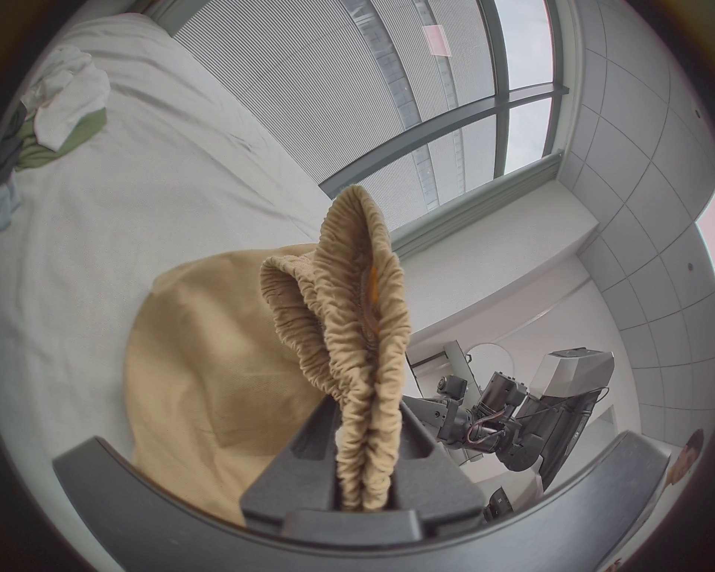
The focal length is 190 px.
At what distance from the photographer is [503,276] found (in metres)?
1.61

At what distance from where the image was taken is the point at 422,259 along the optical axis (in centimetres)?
194.2

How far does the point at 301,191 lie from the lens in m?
0.76

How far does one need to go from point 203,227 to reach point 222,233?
3.6 centimetres

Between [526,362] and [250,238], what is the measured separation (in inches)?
115.53

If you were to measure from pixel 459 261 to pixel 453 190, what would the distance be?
0.70 metres

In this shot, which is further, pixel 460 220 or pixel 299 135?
pixel 460 220

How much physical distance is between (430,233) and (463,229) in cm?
43.3

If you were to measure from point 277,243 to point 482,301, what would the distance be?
1936mm

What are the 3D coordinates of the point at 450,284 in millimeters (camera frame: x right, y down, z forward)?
(925, -16, 1788)

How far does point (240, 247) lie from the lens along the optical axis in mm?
306

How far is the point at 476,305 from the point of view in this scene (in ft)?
5.70

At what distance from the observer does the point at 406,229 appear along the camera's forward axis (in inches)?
66.86

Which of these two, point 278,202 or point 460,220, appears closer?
point 278,202

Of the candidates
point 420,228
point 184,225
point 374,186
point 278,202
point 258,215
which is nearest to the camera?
point 184,225

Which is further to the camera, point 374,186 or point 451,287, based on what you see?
point 451,287

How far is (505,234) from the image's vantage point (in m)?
1.67

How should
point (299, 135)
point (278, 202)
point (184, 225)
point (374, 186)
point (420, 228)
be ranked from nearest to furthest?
point (184, 225), point (278, 202), point (299, 135), point (374, 186), point (420, 228)

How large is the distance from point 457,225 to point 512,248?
2.105 ft

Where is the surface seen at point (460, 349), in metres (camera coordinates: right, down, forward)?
(1.163, 0.704, 1.942)

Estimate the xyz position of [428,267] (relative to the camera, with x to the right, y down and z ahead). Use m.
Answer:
(0.733, -0.188, 1.903)

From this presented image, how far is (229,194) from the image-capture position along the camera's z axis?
324mm

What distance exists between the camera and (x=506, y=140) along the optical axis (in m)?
1.22
